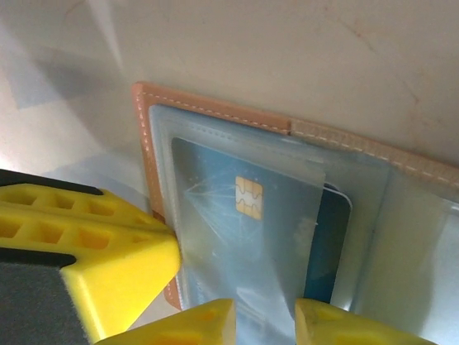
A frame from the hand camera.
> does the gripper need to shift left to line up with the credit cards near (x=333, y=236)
no
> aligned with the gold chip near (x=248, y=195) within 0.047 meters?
yes
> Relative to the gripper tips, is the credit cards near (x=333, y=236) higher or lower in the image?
higher
